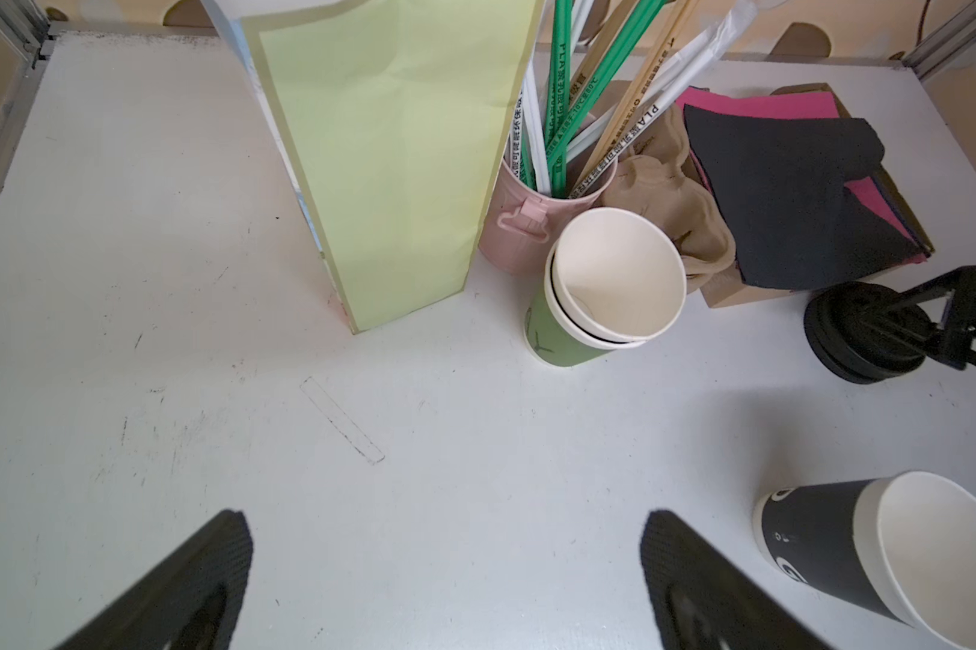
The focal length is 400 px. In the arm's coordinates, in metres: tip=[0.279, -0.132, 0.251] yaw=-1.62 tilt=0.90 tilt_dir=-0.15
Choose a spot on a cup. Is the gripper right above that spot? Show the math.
Cup: at (901, 544)
Going straight down, the gripper lands at: (405, 512)
Error right in the image ≈ 0.289 m
Error up in the image ≈ -0.016 m
Image right, in the arm's axes = (cos(yaw), sin(yaw)) = (cos(-1.62), sin(-1.62)) = (-0.049, -0.999)
Image up, in the arm's axes = (-sin(yaw), cos(yaw)) = (0.999, -0.049)
Move = error right * image right + error up * image up = 0.289 * (-0.049, -0.999) + (-0.016) * (0.999, -0.049) = (-0.030, -0.288) m
Target = tip + move = (0.279, -0.132) + (-0.030, -0.288) = (0.249, -0.420) m
Length of the move = sqrt((-0.030)^2 + (-0.288)^2) = 0.290 m
Lined up (within 0.02 m)? 0.290 >= 0.02, so no
